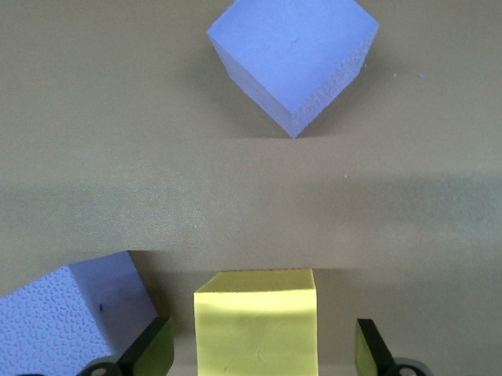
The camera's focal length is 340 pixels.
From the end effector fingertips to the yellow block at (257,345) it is 4 millimeters.
